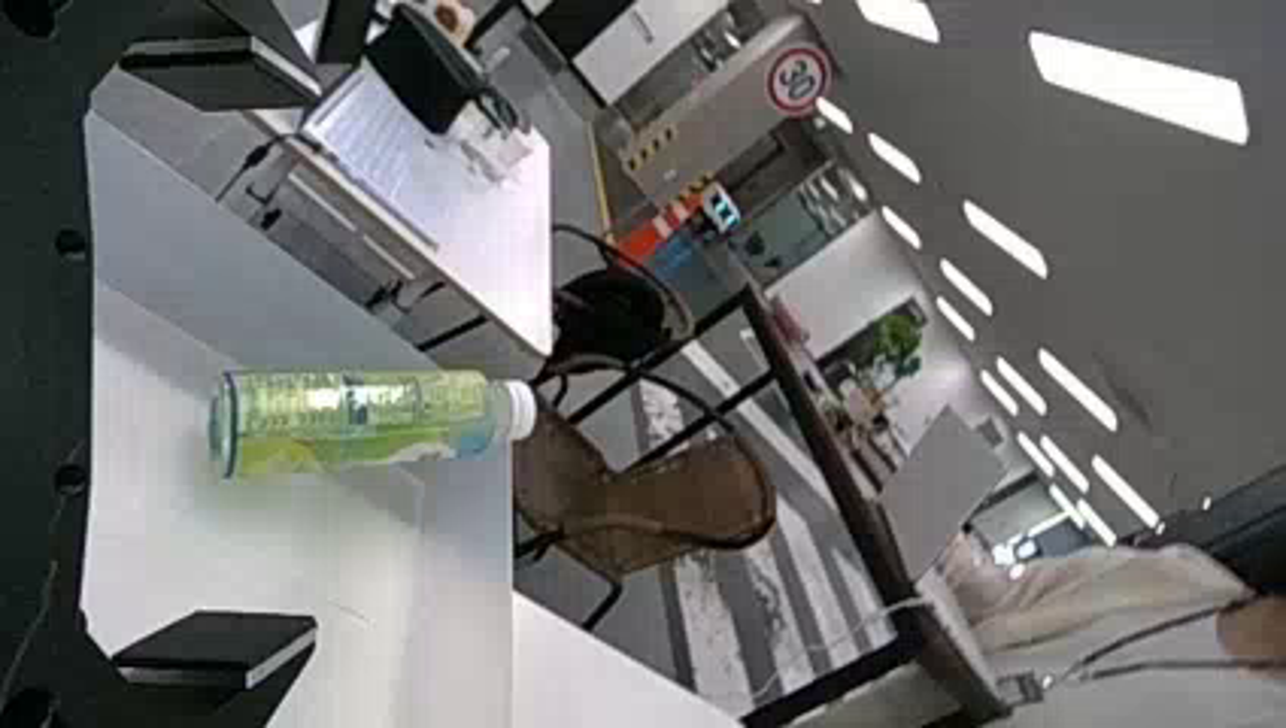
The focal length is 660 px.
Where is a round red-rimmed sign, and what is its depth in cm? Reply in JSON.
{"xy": [802, 80], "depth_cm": 443.9}
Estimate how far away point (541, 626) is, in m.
0.505
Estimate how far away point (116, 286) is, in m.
0.375
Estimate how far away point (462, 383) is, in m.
0.416
